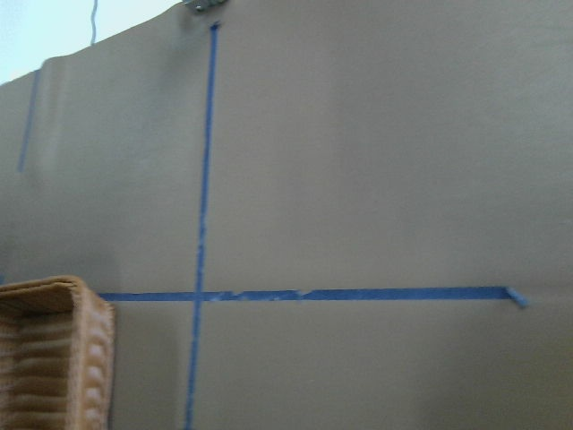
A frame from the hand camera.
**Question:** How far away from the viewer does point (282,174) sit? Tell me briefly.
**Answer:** 0.430 metres from the camera.

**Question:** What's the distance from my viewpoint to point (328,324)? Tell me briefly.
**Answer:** Its depth is about 0.373 metres.

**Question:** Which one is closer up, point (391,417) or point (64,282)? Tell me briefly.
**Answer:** It looks like point (391,417) is nearer.

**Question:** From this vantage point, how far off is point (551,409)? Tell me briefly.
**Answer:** Somewhere near 0.293 metres.

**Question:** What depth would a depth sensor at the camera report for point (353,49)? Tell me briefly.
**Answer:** Its depth is about 0.429 metres.

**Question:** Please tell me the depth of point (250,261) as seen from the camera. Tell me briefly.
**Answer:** About 0.422 metres.

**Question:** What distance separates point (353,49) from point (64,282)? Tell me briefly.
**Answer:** approx 0.396 metres

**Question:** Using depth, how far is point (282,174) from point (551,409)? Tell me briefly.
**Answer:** About 0.298 metres.

